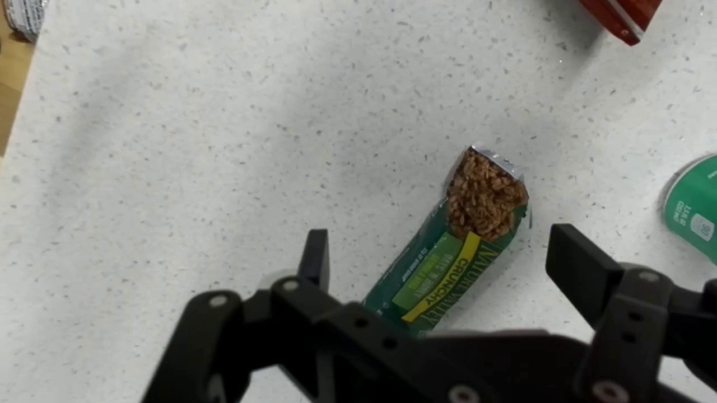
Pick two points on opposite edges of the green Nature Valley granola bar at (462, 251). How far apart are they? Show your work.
Physical span ≈ 4.2 cm
Endpoints: (422, 224), (486, 268)
Apparent span = √((486 − 422)² + (268 − 224)²) = 78 px
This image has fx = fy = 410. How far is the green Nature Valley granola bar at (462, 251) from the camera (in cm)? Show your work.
Depth = focal length × physical span ÷ apparent span = 410 × 4.2 ÷ 78 = 22.1 cm
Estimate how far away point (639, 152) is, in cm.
22.6
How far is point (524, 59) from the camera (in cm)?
19.9
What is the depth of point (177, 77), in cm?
19.2
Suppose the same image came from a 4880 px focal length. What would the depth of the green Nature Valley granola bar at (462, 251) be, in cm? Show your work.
Depth = focal length × physical span ÷ apparent span = 4880 × 4.2 ÷ 78 = 262.8 cm
